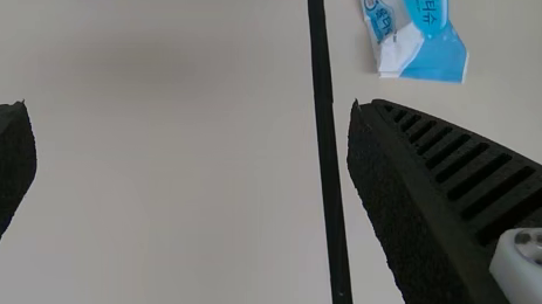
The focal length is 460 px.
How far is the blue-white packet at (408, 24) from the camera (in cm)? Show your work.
Real size ≈ 7.7 cm
Endpoints: (370, 35), (447, 15)
Apparent size = √((447 - 370)² + (35 - 15)²) = 80 px
Distance = focal length · real size / apparent size = 460 · 7.7 / 80 = 44.3 cm
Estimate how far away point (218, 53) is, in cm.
49.6
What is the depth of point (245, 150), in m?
0.450
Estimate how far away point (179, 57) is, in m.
0.493
